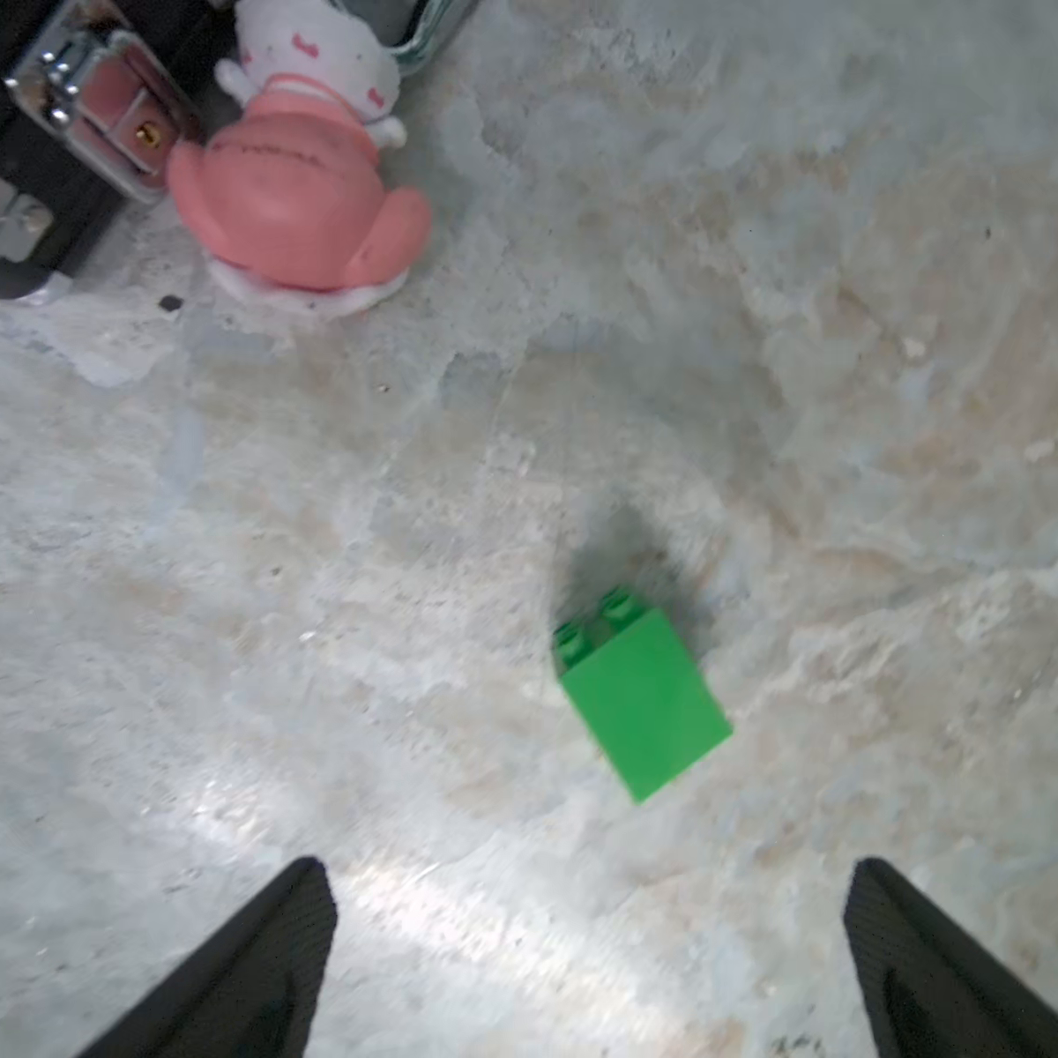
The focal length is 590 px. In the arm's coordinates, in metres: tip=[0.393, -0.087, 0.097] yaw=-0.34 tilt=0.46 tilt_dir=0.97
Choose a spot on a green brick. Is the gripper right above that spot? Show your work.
Green brick: pixel (640, 705)
Spot straight below the gripper: (553, 706)
Offset right in the image: about 0.020 m
Offset up in the image: about 0.008 m
Image right, in the arm's axes = (cos(yaw), sin(yaw)) = (cos(-0.34), sin(-0.34)) = (0.943, -0.333)
Image up, in the arm's axes = (-sin(yaw), cos(yaw)) = (0.333, 0.943)
Move = offset right * image right + offset up * image up = 0.020 * (0.943, -0.333) + 0.008 * (0.333, 0.943) = (0.022, 0.001) m
Goal = tip + move = (0.393, -0.087) + (0.022, 0.001) = (0.415, -0.086) m
Distance to move = sqrt(0.022^2 + 0.001^2) = 0.022 m
Lined up (within 0.02 m)? 0.022 >= 0.02, so no
